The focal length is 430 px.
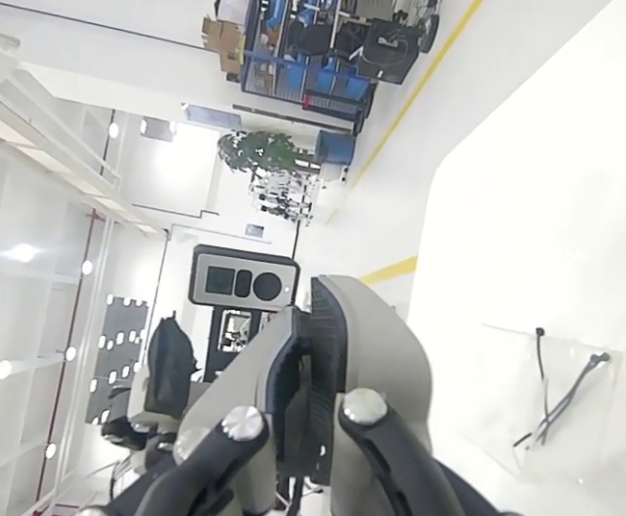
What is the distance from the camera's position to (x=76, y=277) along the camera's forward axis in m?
9.643

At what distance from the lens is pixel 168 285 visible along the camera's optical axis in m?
9.441

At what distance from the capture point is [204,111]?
20.816 ft

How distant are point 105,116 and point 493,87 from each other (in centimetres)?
985.0

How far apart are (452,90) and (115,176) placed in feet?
27.721

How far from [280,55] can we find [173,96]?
1.673 m

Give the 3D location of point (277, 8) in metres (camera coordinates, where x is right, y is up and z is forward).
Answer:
(-0.432, 2.916, 5.451)

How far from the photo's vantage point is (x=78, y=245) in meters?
9.804

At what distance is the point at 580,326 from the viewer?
0.299 meters

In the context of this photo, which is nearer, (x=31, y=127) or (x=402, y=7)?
(x=402, y=7)

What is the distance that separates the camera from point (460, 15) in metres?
2.938

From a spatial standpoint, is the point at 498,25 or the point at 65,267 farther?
the point at 65,267

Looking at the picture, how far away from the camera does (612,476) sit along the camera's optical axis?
9.45 inches

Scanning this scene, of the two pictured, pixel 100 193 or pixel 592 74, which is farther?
pixel 100 193

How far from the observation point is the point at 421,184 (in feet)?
9.847

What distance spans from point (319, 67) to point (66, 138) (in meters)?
6.282

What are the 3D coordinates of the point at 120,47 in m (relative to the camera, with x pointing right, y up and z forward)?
(-2.570, 2.741, 5.979)

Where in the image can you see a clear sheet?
[507,425]
